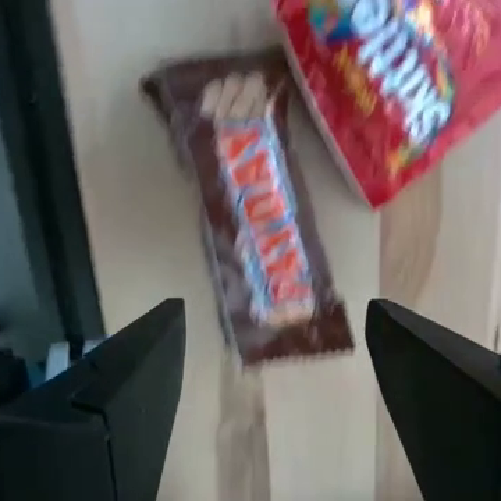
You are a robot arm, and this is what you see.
| the brown PayDay bar near column 219, row 96 left or right of hand | left |
| fingertip-to-red candy near column 411, row 67 distance | 3.1 inches |
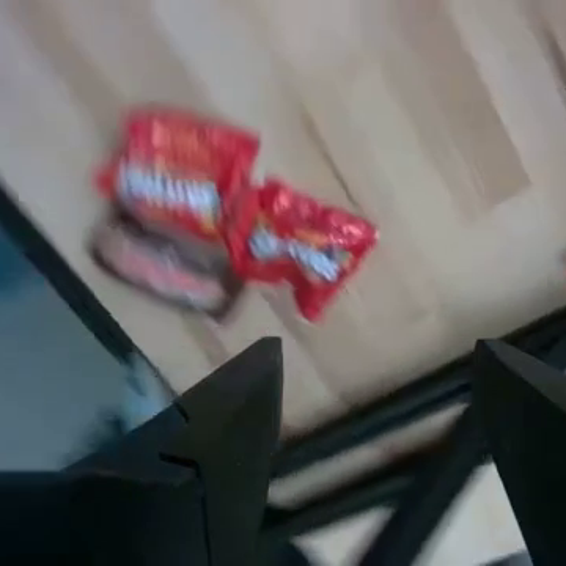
| the red packet near column 302, row 242 left or right of hand | left |
